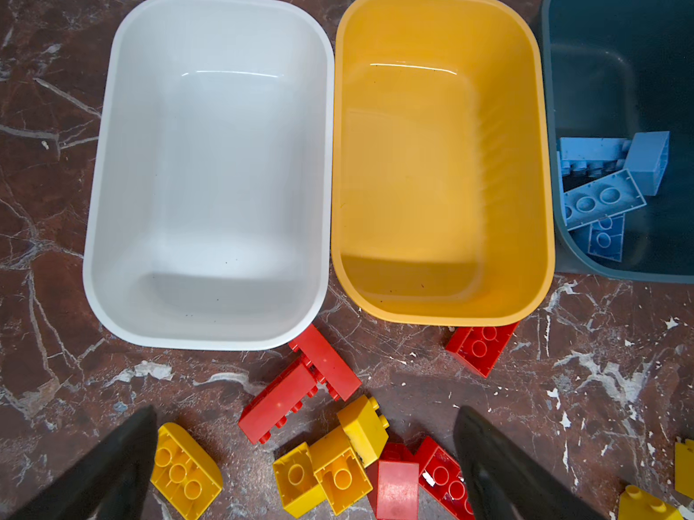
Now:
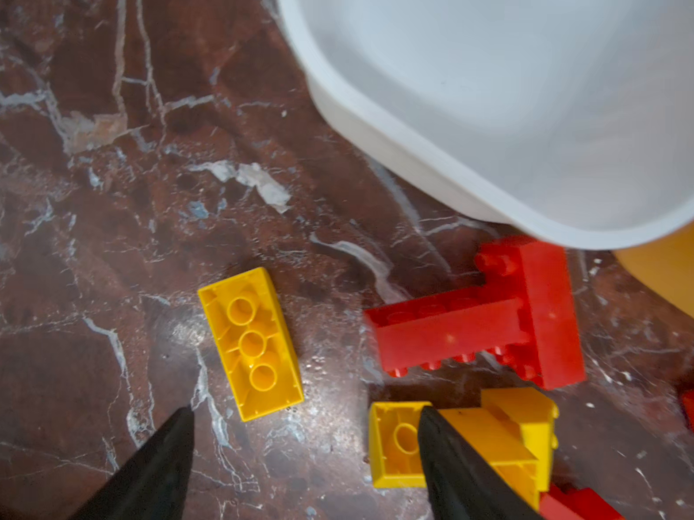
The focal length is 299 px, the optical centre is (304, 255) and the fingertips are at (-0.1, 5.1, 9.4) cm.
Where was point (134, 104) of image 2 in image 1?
[59, 368]
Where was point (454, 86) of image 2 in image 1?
[233, 260]
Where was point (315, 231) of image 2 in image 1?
[194, 379]
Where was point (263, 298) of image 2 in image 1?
[172, 442]
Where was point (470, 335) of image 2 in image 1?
[288, 396]
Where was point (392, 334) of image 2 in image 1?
[247, 421]
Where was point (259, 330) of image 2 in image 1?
[178, 462]
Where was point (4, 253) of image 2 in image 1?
[6, 506]
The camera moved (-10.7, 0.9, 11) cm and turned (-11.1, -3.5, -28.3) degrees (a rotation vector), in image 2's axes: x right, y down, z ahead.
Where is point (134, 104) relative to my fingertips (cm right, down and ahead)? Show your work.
In image 1: (59, 368)
Lens distortion: small, but non-square pixels can throw off triangulation
Depth ≈ 15.4 cm
Right of the camera ≈ -8.8 cm
Down from the camera ≈ -7.4 cm
Offset = (right, down, depth) − fingertips = (-8.8, -7.4, 15.4) − (-0.1, 5.1, 9.4) = (-8.7, -12.5, 6.0) cm
Would closing now pinch that exact spot? no
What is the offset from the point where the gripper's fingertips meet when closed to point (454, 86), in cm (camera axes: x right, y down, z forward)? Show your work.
In image 1: (233, 260)
Lens distortion: small
Corrected for the turn = (233, 260) rotated by (11.1, 3.5, 28.3) degrees = (270, 174)
Parallax in x = 270 − 454 = -184 px
Pixels from centre = 270 − 304 = -34 px
Depth = (focal length × move right − pixels from centre × move ahead) / parallax = (299 × (-10.7) − (-34) × 11) / (-184) = (-3199.3 − (-374)) / (-184) = -2825.3 / (-184) = 15.4 cm
Right of the camera ≈ 7.8 cm
Down from the camera ≈ -8.2 cm
Offset = (right, down, depth) − fingertips = (7.8, -8.2, 15.4) − (-0.1, 5.1, 9.4) = (7.9, -13.3, 6.0) cm
Would closing now pinch that exact spot? no
